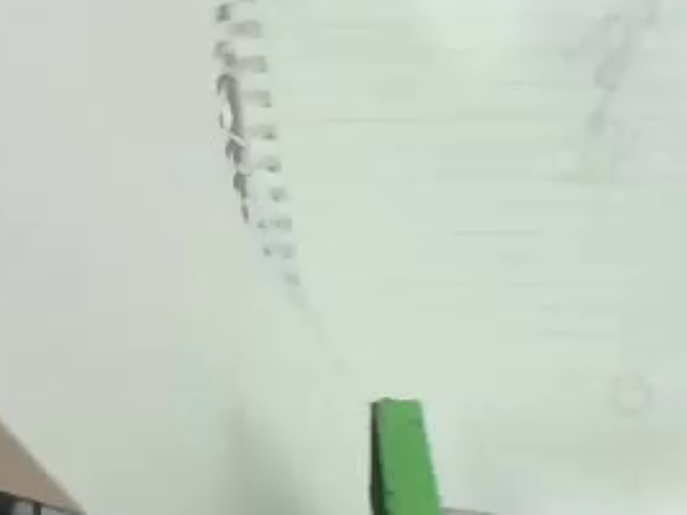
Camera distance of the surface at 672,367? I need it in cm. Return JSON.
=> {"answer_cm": 22.7}
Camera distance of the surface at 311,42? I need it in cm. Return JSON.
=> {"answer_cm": 20.1}
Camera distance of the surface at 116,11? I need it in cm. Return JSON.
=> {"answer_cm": 17.5}
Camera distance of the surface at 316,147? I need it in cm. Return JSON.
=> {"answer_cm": 21.6}
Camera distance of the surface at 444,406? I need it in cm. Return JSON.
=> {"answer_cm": 25.2}
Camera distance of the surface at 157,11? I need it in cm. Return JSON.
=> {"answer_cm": 18.6}
